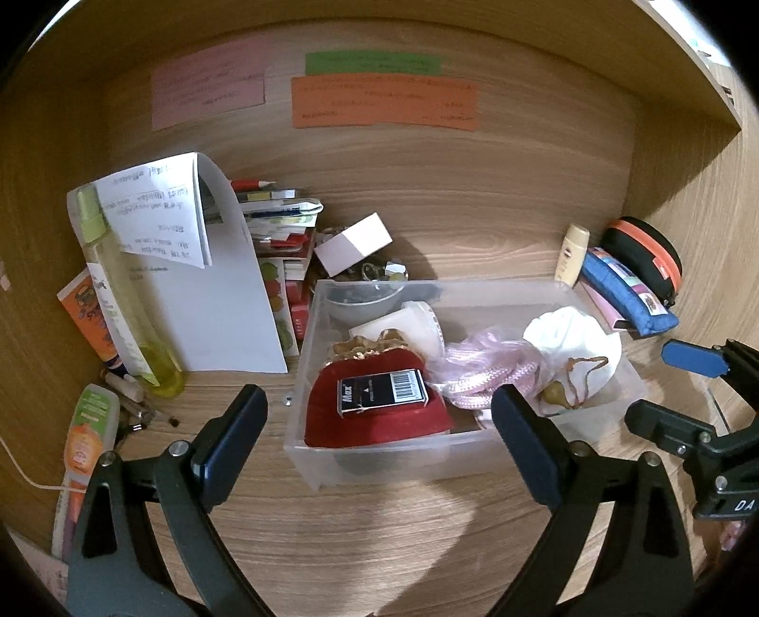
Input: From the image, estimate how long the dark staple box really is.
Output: About 2.0 inches
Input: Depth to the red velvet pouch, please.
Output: About 5.9 inches
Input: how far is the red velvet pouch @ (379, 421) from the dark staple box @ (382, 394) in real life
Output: About 0.6 inches
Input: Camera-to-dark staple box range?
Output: About 6.3 inches
